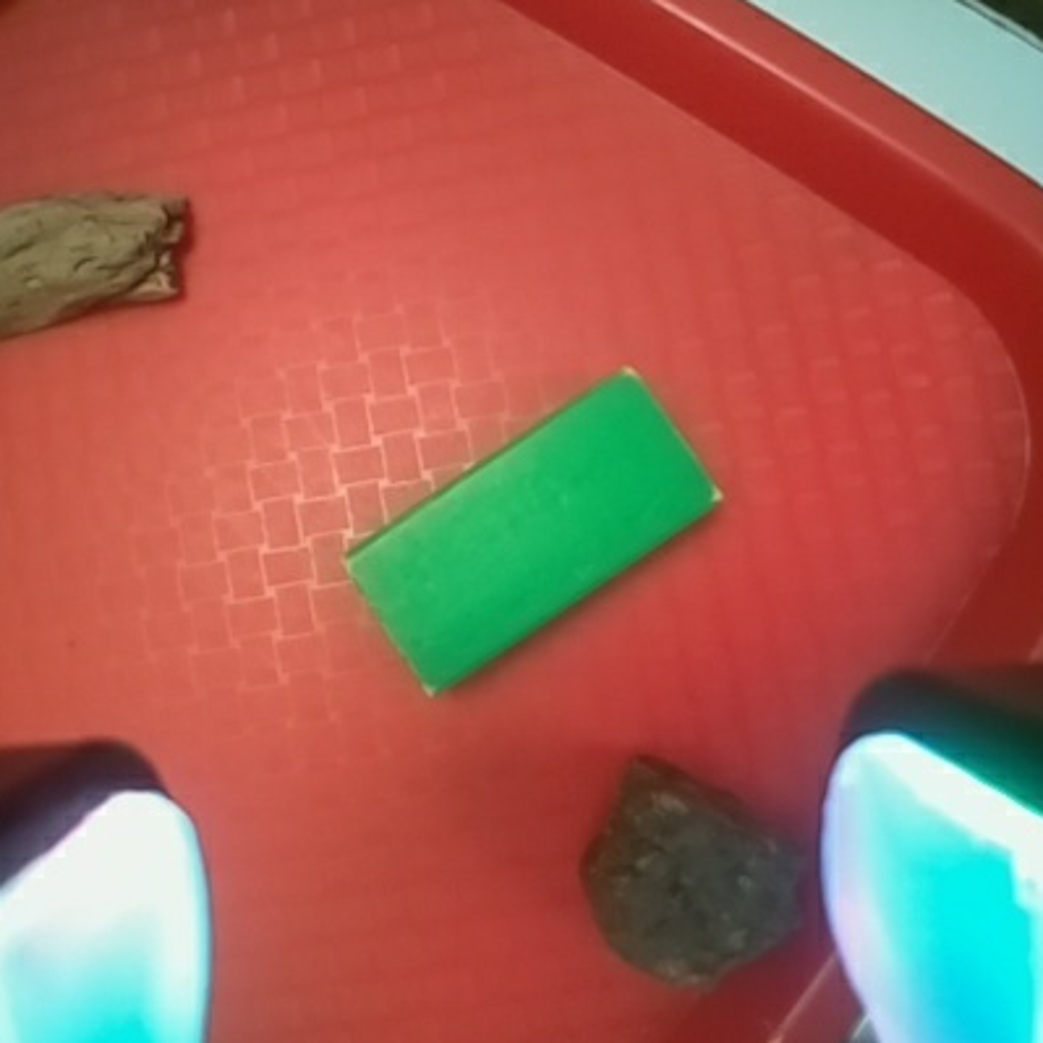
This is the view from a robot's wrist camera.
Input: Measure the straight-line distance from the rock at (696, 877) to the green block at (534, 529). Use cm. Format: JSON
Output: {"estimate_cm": 6.0}
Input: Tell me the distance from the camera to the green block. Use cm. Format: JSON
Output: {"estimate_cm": 14.7}
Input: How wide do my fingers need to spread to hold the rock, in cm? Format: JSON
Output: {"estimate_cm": 3.4}
